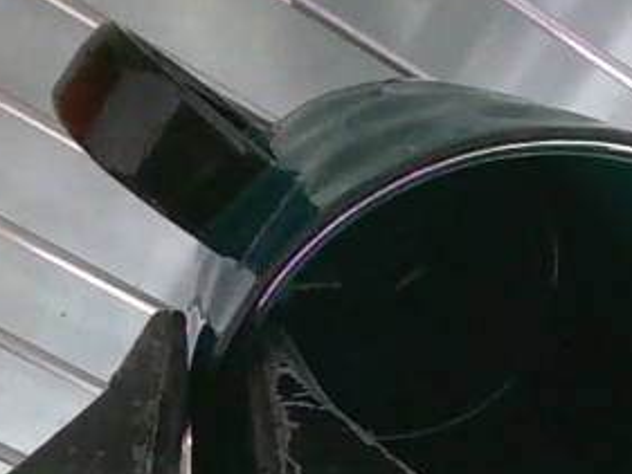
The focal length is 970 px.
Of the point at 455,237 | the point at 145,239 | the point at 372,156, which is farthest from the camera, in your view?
the point at 145,239

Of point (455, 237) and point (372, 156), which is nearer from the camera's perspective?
point (372, 156)

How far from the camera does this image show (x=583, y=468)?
17.2 centimetres

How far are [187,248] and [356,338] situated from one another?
7.5 centimetres

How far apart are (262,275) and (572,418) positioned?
0.284 ft

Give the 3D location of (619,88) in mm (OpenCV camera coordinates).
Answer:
(78, -39, 257)

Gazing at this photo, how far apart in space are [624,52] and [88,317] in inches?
6.09

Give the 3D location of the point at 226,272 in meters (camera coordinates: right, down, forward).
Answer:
(-0.012, 0.005, 0.128)

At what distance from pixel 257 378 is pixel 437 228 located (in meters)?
0.08

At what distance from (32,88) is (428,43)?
9.9 cm

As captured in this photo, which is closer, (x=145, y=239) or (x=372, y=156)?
(x=372, y=156)

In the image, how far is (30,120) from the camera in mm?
232

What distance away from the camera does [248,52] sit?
0.24 m

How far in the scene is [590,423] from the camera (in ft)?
0.58

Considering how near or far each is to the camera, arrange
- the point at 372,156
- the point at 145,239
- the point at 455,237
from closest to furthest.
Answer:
the point at 372,156 < the point at 455,237 < the point at 145,239

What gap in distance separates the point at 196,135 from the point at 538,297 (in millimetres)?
87

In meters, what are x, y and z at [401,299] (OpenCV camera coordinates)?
(0.016, 0.012, 0.189)

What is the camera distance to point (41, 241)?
0.24 metres

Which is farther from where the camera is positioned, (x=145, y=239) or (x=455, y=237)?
(x=145, y=239)

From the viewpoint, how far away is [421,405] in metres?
0.19

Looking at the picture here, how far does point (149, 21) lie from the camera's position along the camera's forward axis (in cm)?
23.2

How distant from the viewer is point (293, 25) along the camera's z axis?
238mm

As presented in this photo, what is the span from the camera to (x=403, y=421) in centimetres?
18.8
